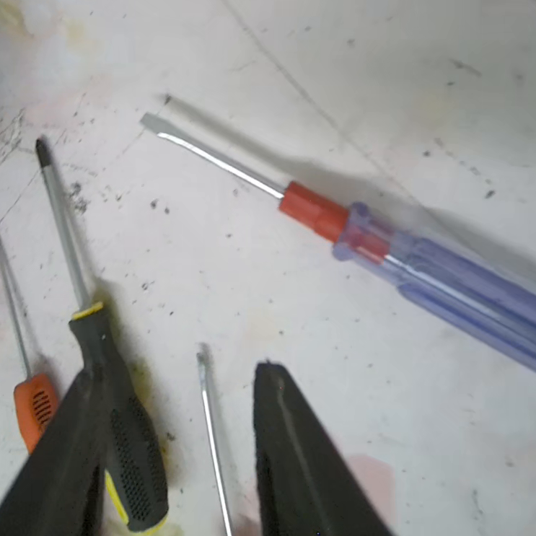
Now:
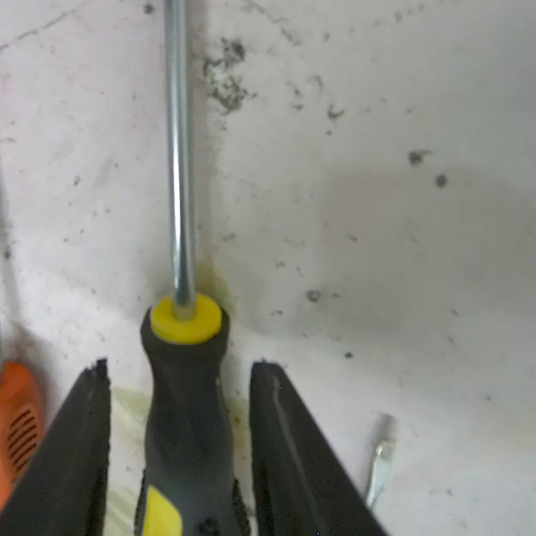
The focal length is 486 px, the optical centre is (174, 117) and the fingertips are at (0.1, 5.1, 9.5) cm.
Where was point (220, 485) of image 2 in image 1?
[119, 394]
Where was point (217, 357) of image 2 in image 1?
[103, 326]
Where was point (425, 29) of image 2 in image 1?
[135, 152]
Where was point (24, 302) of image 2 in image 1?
[37, 338]
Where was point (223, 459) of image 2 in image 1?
[121, 382]
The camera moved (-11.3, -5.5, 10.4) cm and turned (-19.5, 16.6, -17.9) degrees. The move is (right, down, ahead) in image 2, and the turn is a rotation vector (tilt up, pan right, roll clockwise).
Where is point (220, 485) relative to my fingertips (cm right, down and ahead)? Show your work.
Match in image 1: (119, 394)
Lens distortion: small
Corrected for the turn = (119, 394) rotated by (19.5, -16.6, 17.9) degrees = (-74, 171)
Parallax in y = 171 - 485 = -314 px
Pixels from centre = 171 - 117 = 54 px
Depth = (focal length * move down - pixels from centre * move ahead) / parallax = (486 * (-5.5) - 54 * 10.4) / (-314) = (-2673 - 561.6) / (-314) = -3234.6 / (-314) = 10.3 cm
Right of the camera ~ 1.0 cm
Down from the camera ~ 7.3 cm
Offset = (right, down, depth) - fingertips = (1.0, 7.3, 10.3) - (0.1, 5.1, 9.5) = (0.9, 2.2, 0.8) cm
Would the fingertips close on that exact spot? no
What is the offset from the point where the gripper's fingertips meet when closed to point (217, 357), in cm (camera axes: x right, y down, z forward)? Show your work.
Match in image 1: (103, 326)
Lens distortion: small
Corrected for the turn = (103, 326) rotated by (19.5, -16.6, 17.9) degrees = (-78, 108)
Parallax in x = -78 - 217 = -295 px
Pixels from centre = -78 - 174 = -252 px
Depth = (focal length * move right - pixels from centre * move ahead) / parallax = (486 * (-11.3) - (-252) * 10.4) / (-295) = (-5491.8 - (-2620.8)) / (-295) = -2871 / (-295) = 9.7 cm
Right of the camera ~ 0.9 cm
Down from the camera ~ 4.5 cm
Offset = (right, down, depth) - fingertips = (0.9, 4.5, 9.7) - (0.1, 5.1, 9.5) = (0.8, -0.6, 0.2) cm
Would the fingertips close on that exact spot? yes
